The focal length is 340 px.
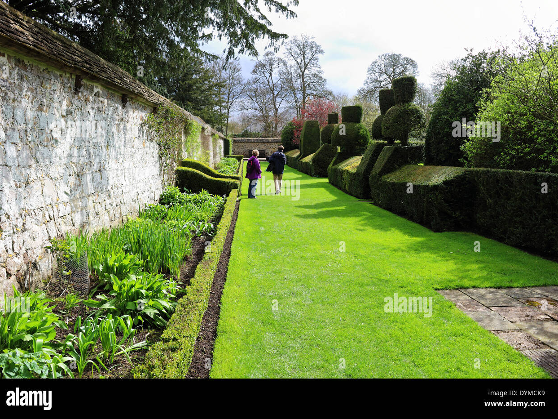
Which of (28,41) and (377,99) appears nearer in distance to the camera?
(28,41)

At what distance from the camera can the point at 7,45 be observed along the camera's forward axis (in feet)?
11.3

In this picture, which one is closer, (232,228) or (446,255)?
(446,255)

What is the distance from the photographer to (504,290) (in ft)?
14.7

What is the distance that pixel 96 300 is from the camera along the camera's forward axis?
403cm

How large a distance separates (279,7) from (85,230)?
6739 mm

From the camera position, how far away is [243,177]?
18685mm

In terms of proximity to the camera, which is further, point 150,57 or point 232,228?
point 150,57

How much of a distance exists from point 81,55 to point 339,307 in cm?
547

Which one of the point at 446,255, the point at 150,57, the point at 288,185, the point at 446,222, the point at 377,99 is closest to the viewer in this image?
the point at 446,255

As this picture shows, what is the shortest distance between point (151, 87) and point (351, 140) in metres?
11.3

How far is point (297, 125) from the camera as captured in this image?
3436 centimetres

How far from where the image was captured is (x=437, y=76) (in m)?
29.8

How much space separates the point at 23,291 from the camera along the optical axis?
3.66m

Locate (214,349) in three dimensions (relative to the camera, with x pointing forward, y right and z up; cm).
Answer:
(317, -60, -129)

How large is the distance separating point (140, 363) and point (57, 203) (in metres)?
2.66

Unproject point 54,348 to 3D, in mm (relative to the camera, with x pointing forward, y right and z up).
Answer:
(2868, -1887, -1165)

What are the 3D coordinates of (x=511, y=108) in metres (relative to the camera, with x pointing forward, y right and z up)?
(6.75, 4.53, 1.97)

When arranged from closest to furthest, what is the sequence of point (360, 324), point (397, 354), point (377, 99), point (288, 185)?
point (397, 354) → point (360, 324) → point (288, 185) → point (377, 99)

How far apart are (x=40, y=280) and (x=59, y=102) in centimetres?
233

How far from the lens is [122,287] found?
3.77 m

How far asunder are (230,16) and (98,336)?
765cm

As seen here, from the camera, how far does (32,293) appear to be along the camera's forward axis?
3626 millimetres
